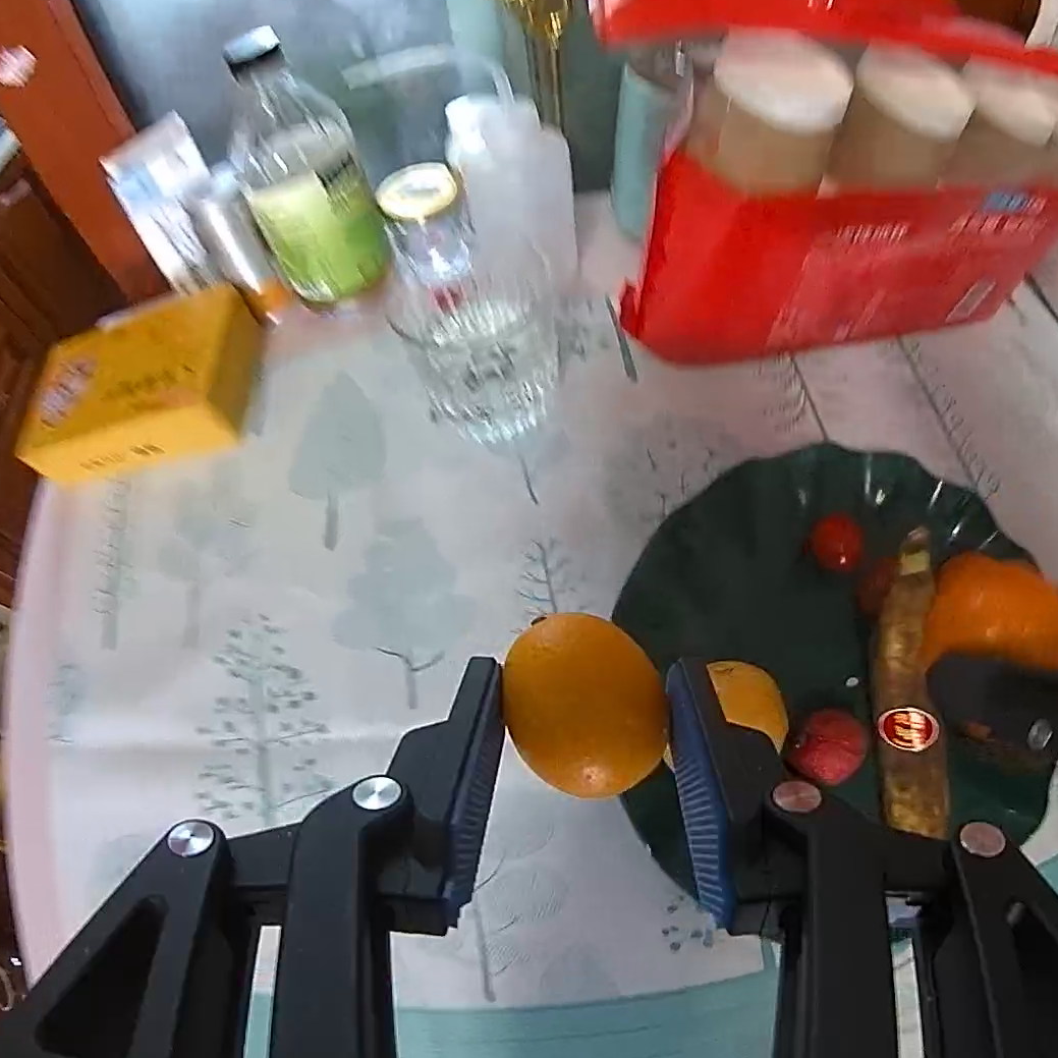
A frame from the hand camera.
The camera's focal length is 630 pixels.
Question: The green plate seen at (729, 581) would end up on which side, right or left, if the picture were turned through 180°?
[A] right
[B] left
Answer: [B]

Question: Nudging the yellow box seen at (158, 383) so it sits further from the image's vertical centre line means moving it which way, left or right?
[A] left
[B] right
Answer: [A]

Question: If the green plate seen at (729, 581) were shoved to the left across the picture, would it head toward the edge or the middle?
[A] the edge
[B] the middle
Answer: [B]

